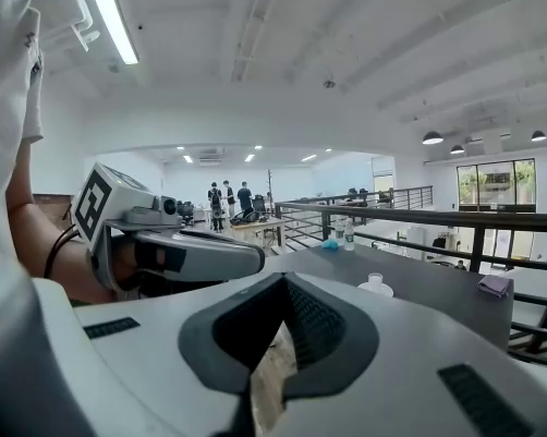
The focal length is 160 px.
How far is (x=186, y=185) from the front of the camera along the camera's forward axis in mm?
6375

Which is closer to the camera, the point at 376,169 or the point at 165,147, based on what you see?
the point at 165,147

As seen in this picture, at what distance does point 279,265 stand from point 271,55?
329.8 centimetres

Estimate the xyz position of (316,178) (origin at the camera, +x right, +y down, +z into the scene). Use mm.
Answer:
(1873, -1738, 6838)

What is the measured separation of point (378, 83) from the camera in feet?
8.97

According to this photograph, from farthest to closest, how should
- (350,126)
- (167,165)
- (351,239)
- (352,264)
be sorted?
(167,165) > (350,126) > (351,239) > (352,264)

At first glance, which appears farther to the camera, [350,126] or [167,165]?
[167,165]

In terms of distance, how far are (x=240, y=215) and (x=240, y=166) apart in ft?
14.55

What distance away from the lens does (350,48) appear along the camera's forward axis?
1800mm

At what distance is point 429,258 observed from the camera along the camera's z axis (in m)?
6.16

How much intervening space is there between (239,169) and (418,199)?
7.78 metres

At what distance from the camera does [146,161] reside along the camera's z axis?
507.2 centimetres

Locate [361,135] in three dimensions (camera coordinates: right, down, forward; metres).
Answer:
(2.408, -2.230, 3.770)

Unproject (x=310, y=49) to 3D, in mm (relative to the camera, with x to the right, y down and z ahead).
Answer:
(586, -2895, 1913)

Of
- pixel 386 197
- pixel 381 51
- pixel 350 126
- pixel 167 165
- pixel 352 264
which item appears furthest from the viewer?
pixel 167 165

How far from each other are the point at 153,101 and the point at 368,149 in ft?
17.34

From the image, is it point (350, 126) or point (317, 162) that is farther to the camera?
point (317, 162)

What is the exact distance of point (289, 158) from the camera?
250.95 inches

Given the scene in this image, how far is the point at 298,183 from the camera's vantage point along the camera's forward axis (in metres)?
6.78

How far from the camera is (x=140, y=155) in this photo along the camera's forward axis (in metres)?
4.61

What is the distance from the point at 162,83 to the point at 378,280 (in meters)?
3.98

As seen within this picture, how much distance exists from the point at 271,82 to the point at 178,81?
1884 millimetres

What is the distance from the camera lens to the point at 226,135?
2741 mm
